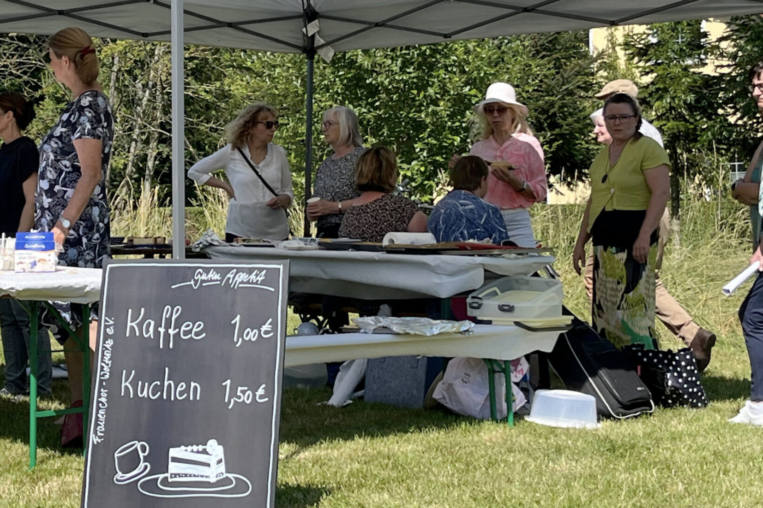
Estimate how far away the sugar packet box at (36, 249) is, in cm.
405.1
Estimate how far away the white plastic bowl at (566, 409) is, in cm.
487.9
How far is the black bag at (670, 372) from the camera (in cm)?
533.6
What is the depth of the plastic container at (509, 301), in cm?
481.6
